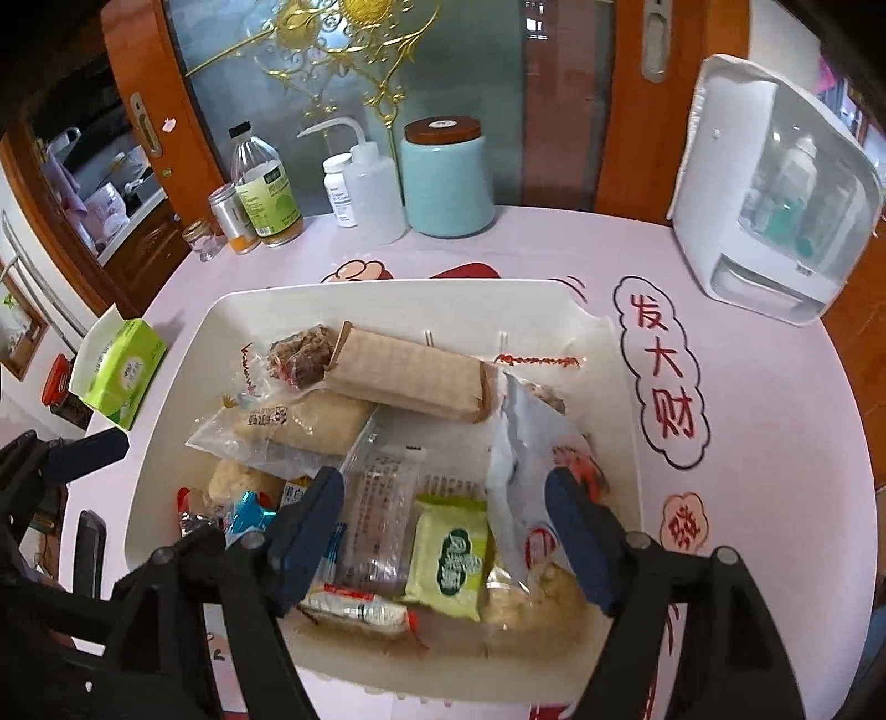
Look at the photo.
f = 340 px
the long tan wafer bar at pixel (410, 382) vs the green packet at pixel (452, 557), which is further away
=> the long tan wafer bar
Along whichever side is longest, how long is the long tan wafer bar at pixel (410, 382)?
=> 11.6 centimeters
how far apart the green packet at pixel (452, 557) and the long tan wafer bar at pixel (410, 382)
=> 12.6 centimeters
